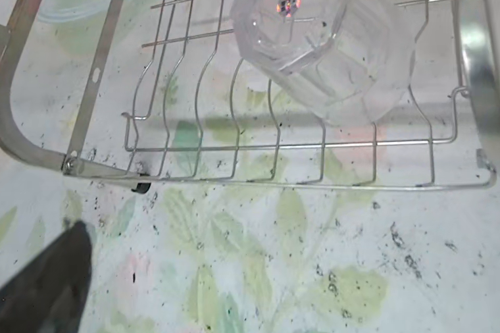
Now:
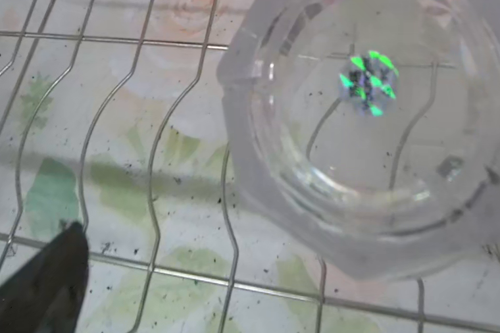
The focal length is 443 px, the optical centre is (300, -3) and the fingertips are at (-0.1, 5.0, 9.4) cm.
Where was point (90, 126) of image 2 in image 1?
[196, 88]
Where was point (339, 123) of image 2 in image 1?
[276, 25]
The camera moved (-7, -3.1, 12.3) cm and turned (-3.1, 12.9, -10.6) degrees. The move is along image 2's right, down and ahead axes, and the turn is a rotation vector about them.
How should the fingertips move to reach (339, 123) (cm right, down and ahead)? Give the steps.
Match in image 1: (276, 25)
Lens distortion: small
With the camera's turn undone = (276, 25) rotated by (3.1, -12.9, 10.6) degrees = (171, -13)
Shift in x = 171 − 339 = -168 px
Pixels from centre = 171 − 300 = -129 px
Depth = (focal length × move right − pixels from centre × move ahead) ÷ shift = (443 × (-7) − (-129) × 12.3) ÷ (-168) = (-3101 − (-1586.7)) ÷ (-168) = -1514.3 ÷ (-168) = 9.0 cm
Right of the camera ≈ 0.8 cm
Down from the camera ≈ 2.4 cm
Offset = (right, down, depth) − fingertips = (0.8, 2.4, 9.0) − (-0.1, 5.0, 9.4) = (0.9, -2.6, -0.4) cm
Would the fingertips close on that exact spot? no
